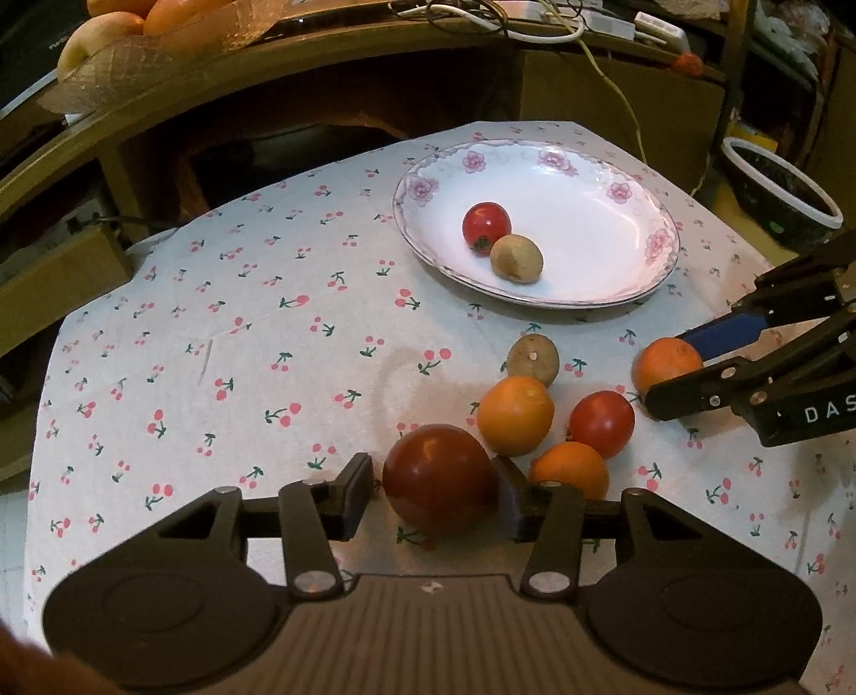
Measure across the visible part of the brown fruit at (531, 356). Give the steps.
Real size ~ 2.5 cm
Edge pixels: (509, 350), (560, 365)
Size in the image = sqrt((560 - 509)**2 + (365 - 350)**2) = 53 px
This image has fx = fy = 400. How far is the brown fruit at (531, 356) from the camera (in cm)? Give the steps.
Distance from the camera = focal length * real size / size in the image = 400 * 2.5 / 53 = 18.9 cm
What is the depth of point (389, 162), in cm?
32.3
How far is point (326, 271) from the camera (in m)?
0.24
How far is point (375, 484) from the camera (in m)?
0.17
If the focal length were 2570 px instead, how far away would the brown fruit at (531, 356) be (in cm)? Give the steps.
Distance from the camera = focal length * real size / size in the image = 2570 * 2.5 / 53 = 121.2 cm
